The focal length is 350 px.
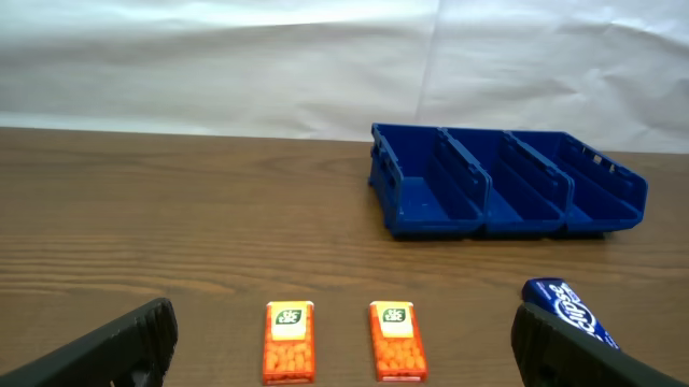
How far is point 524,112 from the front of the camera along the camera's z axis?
61.7cm

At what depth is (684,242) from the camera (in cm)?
43.6

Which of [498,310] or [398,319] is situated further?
[498,310]

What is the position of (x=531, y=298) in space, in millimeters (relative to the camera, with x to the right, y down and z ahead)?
(179, 96, 319)

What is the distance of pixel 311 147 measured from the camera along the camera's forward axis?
0.577m

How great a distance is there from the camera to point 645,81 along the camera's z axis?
611mm

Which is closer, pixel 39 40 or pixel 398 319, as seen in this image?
pixel 398 319

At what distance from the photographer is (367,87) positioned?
1.860ft

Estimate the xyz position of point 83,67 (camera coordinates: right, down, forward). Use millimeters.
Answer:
(-378, -190, 516)

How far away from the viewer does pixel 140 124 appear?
56.8 cm

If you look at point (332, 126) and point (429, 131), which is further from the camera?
point (332, 126)

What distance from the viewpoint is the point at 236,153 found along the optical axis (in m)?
0.538

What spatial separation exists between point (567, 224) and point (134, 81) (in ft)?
2.047

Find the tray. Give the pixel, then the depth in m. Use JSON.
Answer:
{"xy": [431, 224], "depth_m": 0.369}

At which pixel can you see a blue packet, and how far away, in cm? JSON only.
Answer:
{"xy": [571, 306], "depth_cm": 29.5}

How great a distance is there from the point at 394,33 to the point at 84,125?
1.690 feet

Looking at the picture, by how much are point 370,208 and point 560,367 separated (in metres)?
0.370

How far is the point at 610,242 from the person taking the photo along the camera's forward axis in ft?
1.383

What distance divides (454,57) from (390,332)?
0.459 metres
